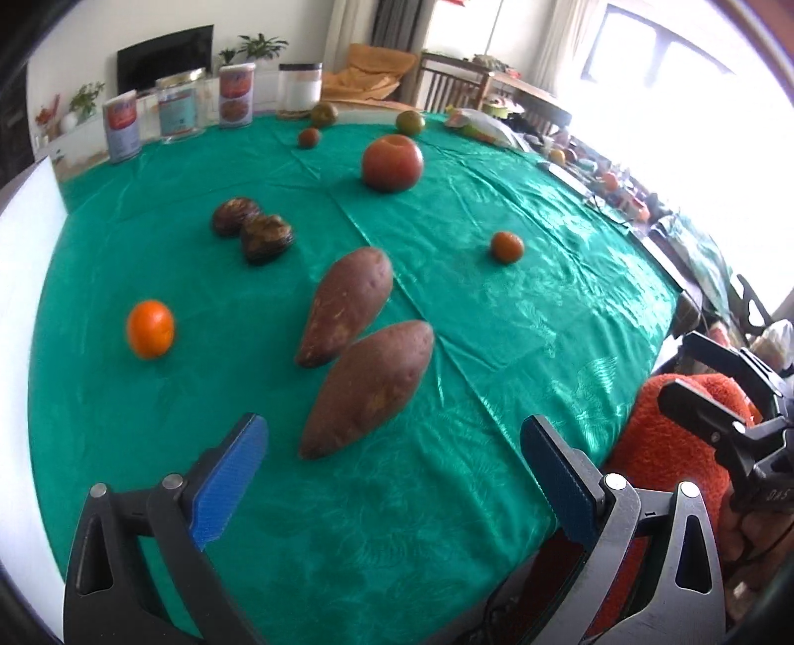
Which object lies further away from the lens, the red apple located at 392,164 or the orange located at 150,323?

The red apple.

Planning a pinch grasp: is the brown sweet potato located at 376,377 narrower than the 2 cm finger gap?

No.

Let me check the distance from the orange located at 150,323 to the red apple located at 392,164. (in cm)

25.3 cm.

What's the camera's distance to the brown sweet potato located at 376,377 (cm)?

13.4 cm.

